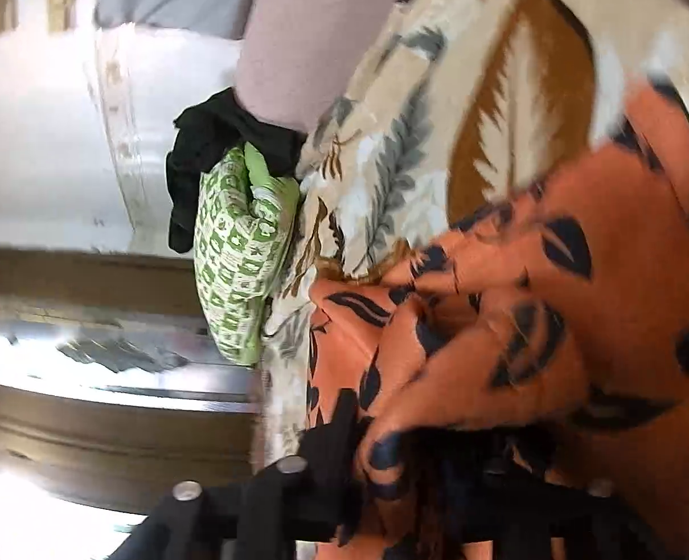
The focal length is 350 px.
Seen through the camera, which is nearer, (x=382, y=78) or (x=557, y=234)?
(x=557, y=234)

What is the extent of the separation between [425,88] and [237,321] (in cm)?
60.9

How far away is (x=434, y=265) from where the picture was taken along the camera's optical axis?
0.484 feet

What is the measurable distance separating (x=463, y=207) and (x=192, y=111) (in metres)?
0.577

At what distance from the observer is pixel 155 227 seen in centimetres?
126.9

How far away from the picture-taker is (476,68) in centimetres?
18.8

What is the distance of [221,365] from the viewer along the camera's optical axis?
127.2 cm

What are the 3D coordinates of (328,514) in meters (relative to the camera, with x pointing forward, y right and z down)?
(0.063, -0.005, 0.050)

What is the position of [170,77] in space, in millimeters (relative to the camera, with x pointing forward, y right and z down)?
(676, -440, -495)

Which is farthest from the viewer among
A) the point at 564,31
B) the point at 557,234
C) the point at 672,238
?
the point at 564,31

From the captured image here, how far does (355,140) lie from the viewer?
38.8cm

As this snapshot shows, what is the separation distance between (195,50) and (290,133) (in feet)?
1.375

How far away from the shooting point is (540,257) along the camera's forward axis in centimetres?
9.6

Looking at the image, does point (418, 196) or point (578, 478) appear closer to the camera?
point (578, 478)

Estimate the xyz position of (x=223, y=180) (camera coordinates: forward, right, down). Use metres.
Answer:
(0.583, -0.219, -0.178)

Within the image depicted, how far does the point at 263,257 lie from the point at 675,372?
56.9cm

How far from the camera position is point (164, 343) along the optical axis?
122.1 centimetres

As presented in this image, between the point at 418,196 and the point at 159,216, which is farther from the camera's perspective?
the point at 159,216

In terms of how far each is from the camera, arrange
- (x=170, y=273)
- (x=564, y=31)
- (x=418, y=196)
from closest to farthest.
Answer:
(x=564, y=31) → (x=418, y=196) → (x=170, y=273)

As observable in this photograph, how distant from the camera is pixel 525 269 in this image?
100 mm

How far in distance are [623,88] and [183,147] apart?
2.297 ft

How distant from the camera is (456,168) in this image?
8.16 inches

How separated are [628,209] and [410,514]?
10.7 centimetres
